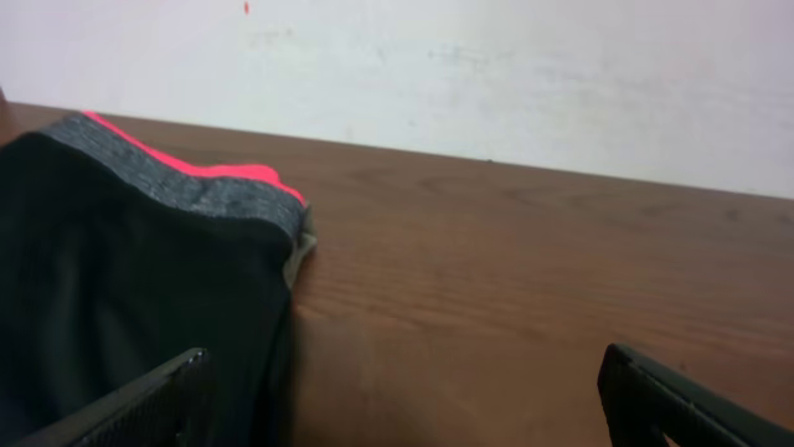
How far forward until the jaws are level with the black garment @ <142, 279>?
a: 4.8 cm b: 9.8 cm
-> b
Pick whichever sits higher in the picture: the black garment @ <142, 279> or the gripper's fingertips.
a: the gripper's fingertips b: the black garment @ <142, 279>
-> b
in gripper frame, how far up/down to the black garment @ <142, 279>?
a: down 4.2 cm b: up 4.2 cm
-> a
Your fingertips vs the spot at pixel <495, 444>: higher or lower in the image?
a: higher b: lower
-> a
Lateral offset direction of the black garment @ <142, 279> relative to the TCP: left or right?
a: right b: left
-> b
